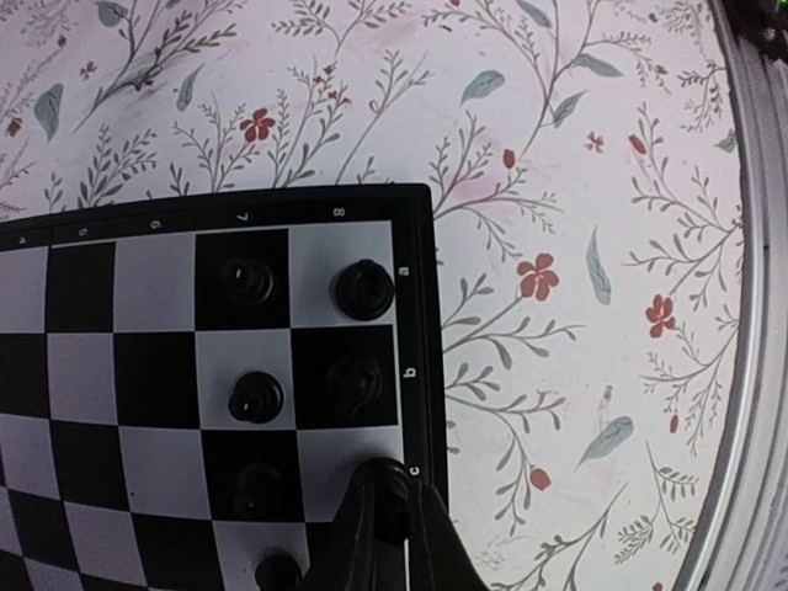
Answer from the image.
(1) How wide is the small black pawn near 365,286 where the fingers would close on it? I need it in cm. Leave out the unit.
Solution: 1.8
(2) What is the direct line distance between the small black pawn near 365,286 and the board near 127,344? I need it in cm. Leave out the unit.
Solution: 8.2
